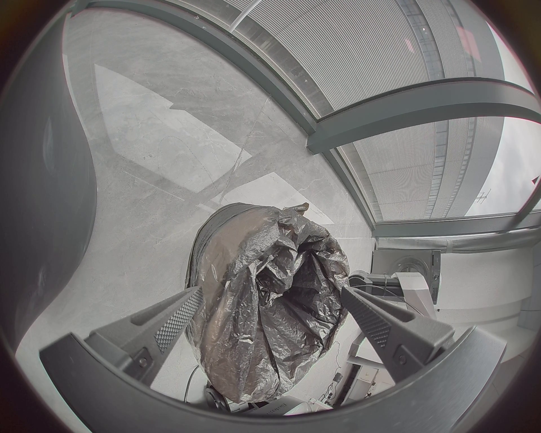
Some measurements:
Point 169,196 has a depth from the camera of 255 mm.
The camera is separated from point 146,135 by 218 mm.
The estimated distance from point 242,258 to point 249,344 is 64 mm.
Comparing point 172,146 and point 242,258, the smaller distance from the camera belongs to point 242,258.
